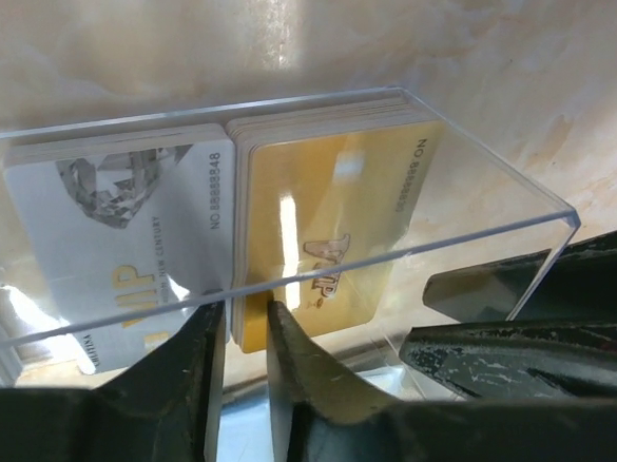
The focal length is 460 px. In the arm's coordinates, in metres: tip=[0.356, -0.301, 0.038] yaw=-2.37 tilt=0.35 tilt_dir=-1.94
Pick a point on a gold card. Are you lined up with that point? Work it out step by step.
Gold card: at (335, 184)
Spot straight below the gripper: (242, 312)
Offset right in the picture ≈ 0.026 m
Offset up in the picture ≈ 0.046 m
Picture right, in the arm's axes = (cos(yaw), sin(yaw)) = (cos(-2.37), sin(-2.37)) = (-0.717, -0.697)
Picture up, in the arm's axes = (-sin(yaw), cos(yaw)) = (0.697, -0.717)
Move = offset right × picture right + offset up × picture up = 0.026 × (-0.717, -0.697) + 0.046 × (0.697, -0.717) = (0.013, -0.051) m
New position = tip + move = (0.356, -0.301) + (0.013, -0.051) = (0.369, -0.352) m
Length of the move = √(0.013² + (-0.051)²) = 0.053 m
Lined up (within 0.02 m)? 0.053 ≥ 0.02, so no
